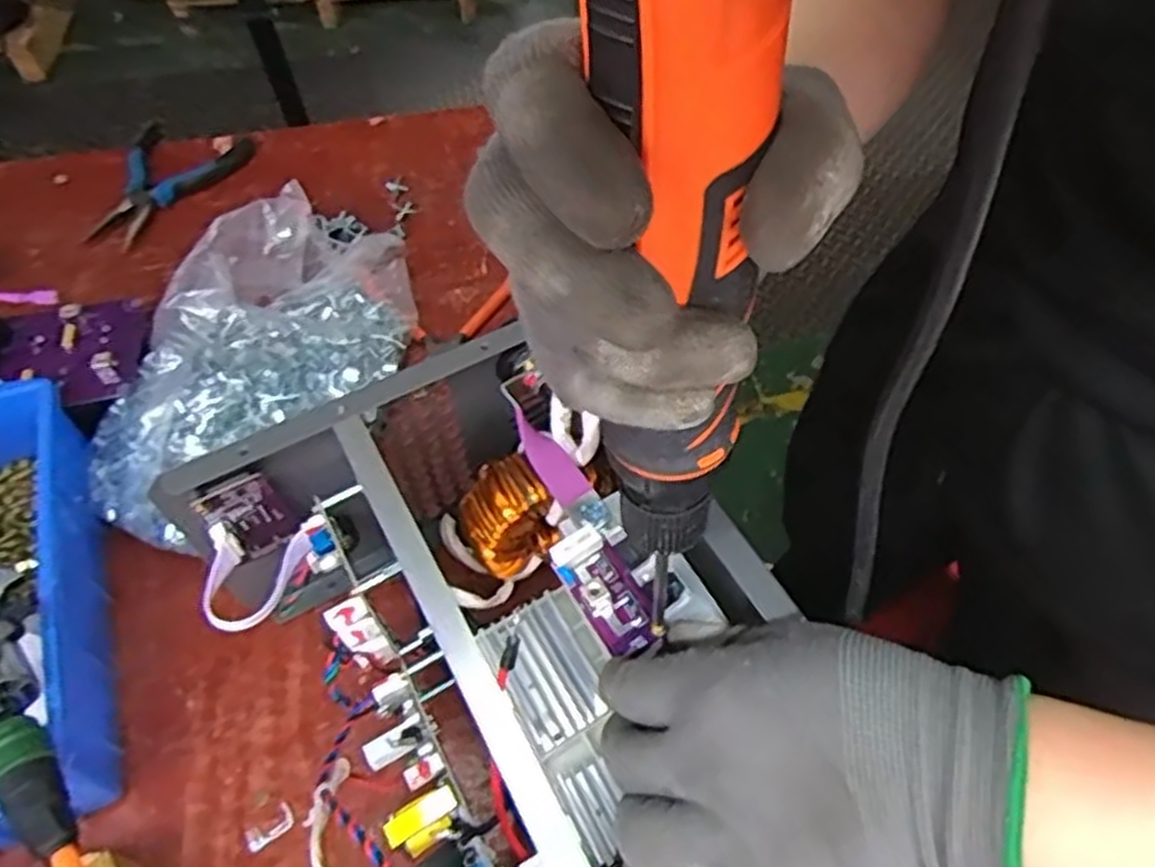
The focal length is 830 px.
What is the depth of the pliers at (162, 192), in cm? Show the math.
Edges: (88, 240), (234, 137)
Actual span across the line of sight ≈ 15.1 cm
Span in the image = √((234 − 88)² + (240 − 137)²) = 179 px
Distance from the camera = focal length × actual span ÷ span in the image = 830 × 15.1 ÷ 179 = 70.0 cm
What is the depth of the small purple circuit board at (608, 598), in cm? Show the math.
Edges: (567, 535), (645, 648)
Actual span across the line of sight ≈ 6.0 cm
Span in the image = √((645 − 567)² + (648 − 535)²) = 137 px
Distance from the camera = focal length × actual span ÷ span in the image = 830 × 6.0 ÷ 137 = 36.4 cm
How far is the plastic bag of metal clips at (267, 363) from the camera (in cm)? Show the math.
Edges: (299, 183), (119, 528)
Actual span across the line of sight ≈ 25.9 cm
Span in the image = √((299 − 119)² + (528 − 183)²) = 389 px
Distance from the camera = focal length × actual span ÷ span in the image = 830 × 25.9 ÷ 389 = 55.3 cm
